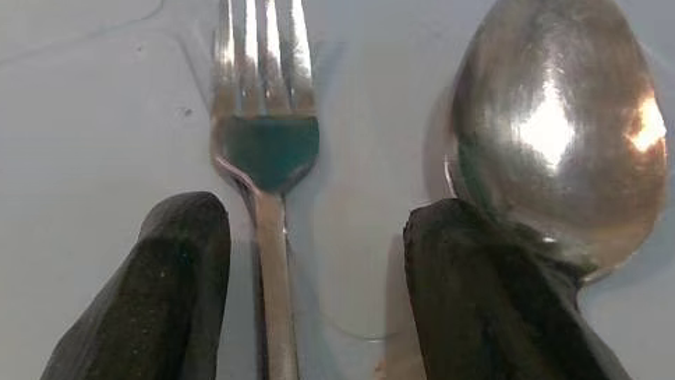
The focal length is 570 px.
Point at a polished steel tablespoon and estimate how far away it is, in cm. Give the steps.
Pixel: (554, 115)
Opposite edges: (467, 51), (666, 184)
Apparent span = √((666 - 467)² + (184 - 51)²) = 239 px
True span ≈ 4.5 cm
Distance = focal length · true span / apparent span = 570 · 4.5 / 239 = 10.7 cm
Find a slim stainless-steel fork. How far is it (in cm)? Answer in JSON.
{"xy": [262, 101], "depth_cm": 12.6}
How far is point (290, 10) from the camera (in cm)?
14.2
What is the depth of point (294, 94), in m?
0.13
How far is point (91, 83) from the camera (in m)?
0.13
